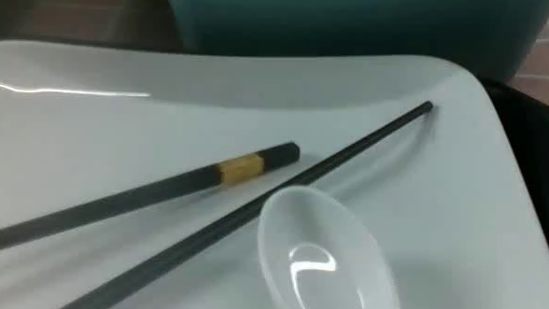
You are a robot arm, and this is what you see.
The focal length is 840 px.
depth of the spoon at (x=337, y=287)
Reply in plain English.
Answer: The spoon at (x=337, y=287) sits about 31.1cm away.
Compare pixel (x=295, y=62) with pixel (x=274, y=276): which one is closer to the camera? Reply in plain English.
Answer: It looks like pixel (x=274, y=276) is nearer.
Compute the norm of the vector from the spoon at (x=337, y=287) to pixel (x=248, y=272). Reply in plain English.
Answer: About 3.4cm, straight-line.
distance from camera to pixel (x=463, y=57)? Reply in plain English.
Answer: Maybe 41.3cm.
For this image, determine the depth of pixel (x=149, y=118). Reply in plain English.
Answer: The depth is 38.3cm.
From this vantage point, how far off is pixel (x=248, y=272)? Reply in plain English.
Answer: Depth: 31.7cm.
Need depth of pixel (x=159, y=55) from the camera. Reply in plain English.
Answer: Estimated at 39.0cm.
At what distance from the camera does pixel (x=218, y=132) appear? Reply in plain English.
Answer: 37.7cm from the camera.
